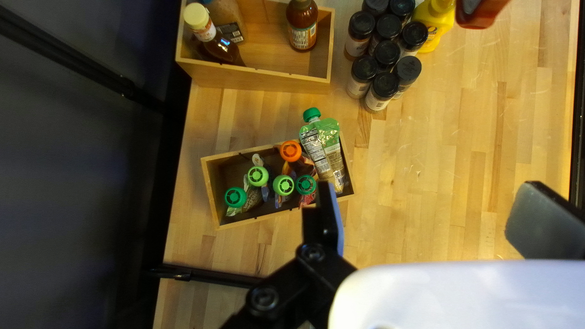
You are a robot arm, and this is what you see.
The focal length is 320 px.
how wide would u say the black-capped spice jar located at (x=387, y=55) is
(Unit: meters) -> 0.044 m
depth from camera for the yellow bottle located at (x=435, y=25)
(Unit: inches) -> 21.8 in
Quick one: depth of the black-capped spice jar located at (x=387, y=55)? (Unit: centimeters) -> 55.1 cm
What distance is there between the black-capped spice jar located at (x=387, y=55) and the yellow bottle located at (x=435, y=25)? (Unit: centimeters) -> 9.8 cm
